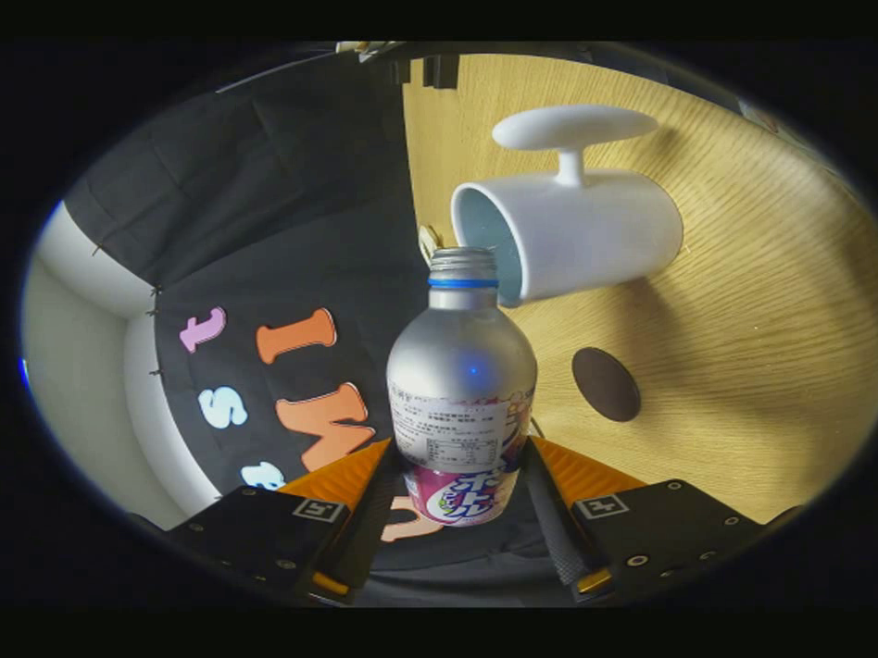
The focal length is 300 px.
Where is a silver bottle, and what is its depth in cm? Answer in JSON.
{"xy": [462, 367], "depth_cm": 10.1}
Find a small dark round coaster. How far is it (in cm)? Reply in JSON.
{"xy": [606, 383], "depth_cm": 20.4}
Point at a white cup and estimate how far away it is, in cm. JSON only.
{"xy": [581, 229], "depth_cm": 8.5}
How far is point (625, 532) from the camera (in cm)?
5.2
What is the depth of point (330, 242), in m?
0.729
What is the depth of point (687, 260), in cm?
9.7
